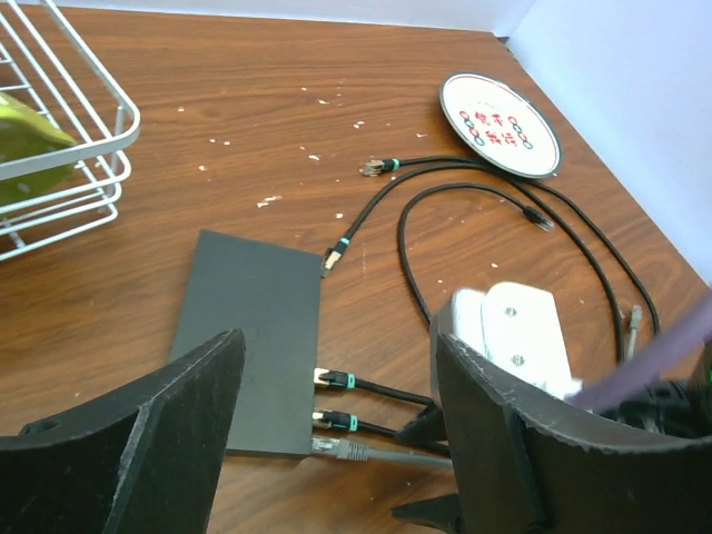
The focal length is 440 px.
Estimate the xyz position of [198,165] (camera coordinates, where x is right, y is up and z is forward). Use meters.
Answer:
(-0.151, 0.096, 0.395)

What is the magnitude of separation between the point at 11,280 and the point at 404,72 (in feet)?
1.718

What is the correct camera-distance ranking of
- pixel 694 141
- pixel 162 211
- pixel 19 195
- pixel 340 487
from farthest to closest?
pixel 694 141 > pixel 162 211 > pixel 340 487 > pixel 19 195

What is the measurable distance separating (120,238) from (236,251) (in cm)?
9.0

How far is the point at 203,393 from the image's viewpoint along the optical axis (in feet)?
0.357

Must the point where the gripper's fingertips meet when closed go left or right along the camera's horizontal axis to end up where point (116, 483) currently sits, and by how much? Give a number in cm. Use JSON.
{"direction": "left", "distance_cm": 3.2}

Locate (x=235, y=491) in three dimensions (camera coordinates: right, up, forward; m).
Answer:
(-0.082, -0.142, 0.277)

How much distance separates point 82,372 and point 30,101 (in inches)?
9.56

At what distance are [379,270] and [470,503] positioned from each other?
1.022 ft

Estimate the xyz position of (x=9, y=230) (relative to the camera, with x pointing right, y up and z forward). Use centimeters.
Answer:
(-22.7, 2.5, 27.6)

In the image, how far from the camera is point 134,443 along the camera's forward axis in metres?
0.075

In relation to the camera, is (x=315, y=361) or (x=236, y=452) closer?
(x=236, y=452)

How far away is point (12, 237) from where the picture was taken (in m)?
0.287

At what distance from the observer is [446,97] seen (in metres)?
0.588

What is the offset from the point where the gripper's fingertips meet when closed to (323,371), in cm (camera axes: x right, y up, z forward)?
(-2.2, -5.1, 17.7)

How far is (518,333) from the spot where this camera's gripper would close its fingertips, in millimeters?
64

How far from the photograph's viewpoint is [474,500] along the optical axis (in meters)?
0.104

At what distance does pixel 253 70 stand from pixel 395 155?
0.619 feet

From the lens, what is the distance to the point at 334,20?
611 mm

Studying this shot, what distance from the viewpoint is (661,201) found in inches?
28.01

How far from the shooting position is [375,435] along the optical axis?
1.088ft

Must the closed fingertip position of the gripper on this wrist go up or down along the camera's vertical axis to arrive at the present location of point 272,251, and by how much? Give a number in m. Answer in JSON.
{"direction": "up", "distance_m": 0.039}

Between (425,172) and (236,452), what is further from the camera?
(425,172)

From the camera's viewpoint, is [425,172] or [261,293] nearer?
[261,293]

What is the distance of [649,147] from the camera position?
0.706 meters

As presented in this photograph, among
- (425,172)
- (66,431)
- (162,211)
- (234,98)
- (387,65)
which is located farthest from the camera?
(387,65)

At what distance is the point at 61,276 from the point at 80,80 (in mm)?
205
